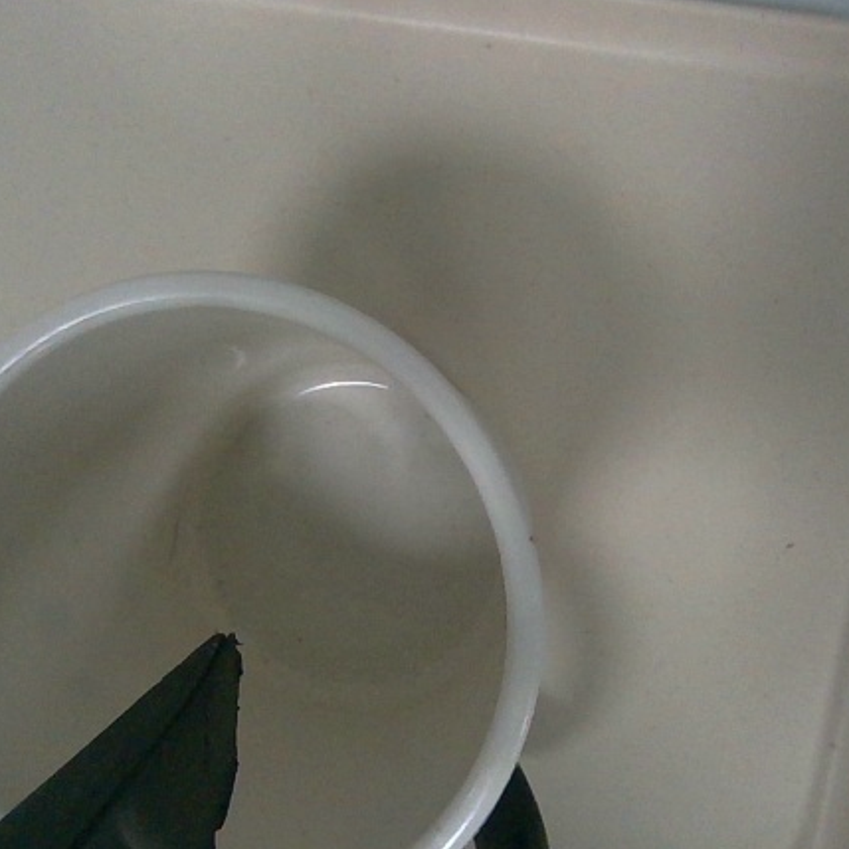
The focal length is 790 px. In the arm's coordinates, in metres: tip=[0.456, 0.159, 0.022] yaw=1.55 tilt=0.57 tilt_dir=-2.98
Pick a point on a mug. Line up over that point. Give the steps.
Mug: pixel (200, 454)
Spot straight below the gripper: (527, 629)
Gap right in the image ≈ -0.082 m
Gap up in the image ≈ 0.026 m
Image right, in the arm's axes = (cos(yaw), sin(yaw)) = (cos(1.55), sin(1.55)) = (0.021, 1.000)
Image up, in the arm's axes = (-sin(yaw), cos(yaw)) = (-1.000, 0.021)
Move = gap right * image right + gap up * image up = -0.082 * (0.021, 1.000) + 0.026 * (-1.000, 0.021) = (-0.028, -0.081) m
Goal = tip + move = (0.456, 0.159) + (-0.028, -0.081) = (0.428, 0.078) m
Distance to move = sqrt((-0.028)^2 + (-0.081)^2) = 0.086 m
Lined up before the move (within 0.02 m)? 0.086 >= 0.02, so no
